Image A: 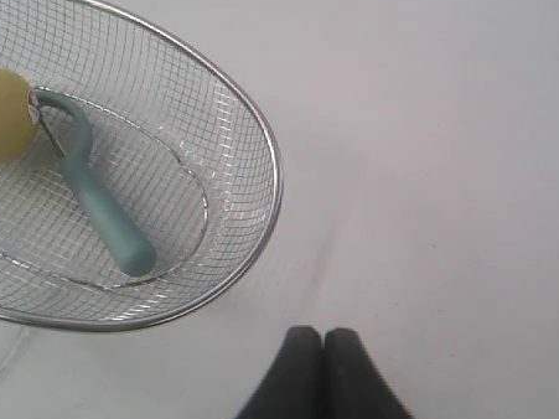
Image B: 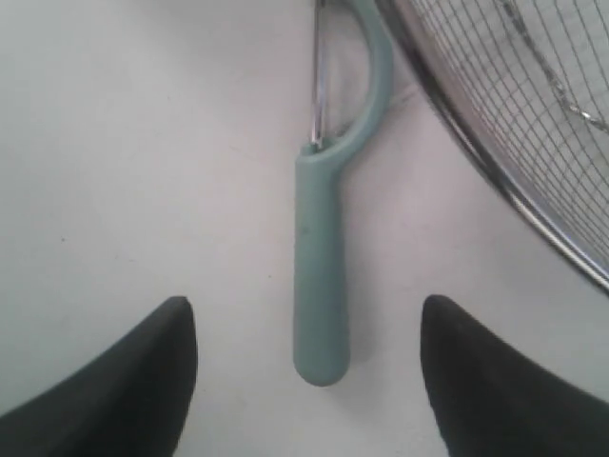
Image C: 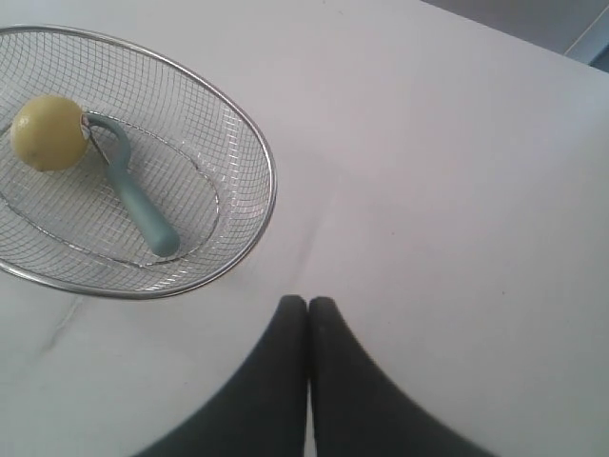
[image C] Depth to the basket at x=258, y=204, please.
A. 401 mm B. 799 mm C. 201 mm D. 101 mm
A
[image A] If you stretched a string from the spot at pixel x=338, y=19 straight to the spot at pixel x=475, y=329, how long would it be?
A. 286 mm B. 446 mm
A
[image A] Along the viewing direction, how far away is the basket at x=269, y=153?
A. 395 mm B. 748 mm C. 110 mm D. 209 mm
A
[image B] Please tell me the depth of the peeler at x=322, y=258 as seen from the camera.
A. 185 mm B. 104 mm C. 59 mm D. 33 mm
A
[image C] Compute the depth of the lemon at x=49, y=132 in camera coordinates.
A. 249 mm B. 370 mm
B
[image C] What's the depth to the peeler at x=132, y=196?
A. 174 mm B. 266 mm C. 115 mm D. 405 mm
D
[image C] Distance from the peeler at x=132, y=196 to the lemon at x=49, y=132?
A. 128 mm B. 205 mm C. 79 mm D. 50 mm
C
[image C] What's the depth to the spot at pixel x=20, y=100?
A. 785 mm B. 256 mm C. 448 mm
C
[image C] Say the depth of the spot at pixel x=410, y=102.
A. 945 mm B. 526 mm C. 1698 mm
B
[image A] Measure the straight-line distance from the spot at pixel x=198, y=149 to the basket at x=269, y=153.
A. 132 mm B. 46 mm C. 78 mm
C
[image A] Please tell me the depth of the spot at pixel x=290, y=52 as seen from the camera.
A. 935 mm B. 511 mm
B
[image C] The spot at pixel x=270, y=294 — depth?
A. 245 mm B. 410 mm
B
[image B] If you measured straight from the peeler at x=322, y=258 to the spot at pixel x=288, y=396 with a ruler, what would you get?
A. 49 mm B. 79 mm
B
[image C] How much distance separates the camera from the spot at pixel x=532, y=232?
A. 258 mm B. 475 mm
B
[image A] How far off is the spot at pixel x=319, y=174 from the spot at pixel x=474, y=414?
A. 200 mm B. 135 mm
A
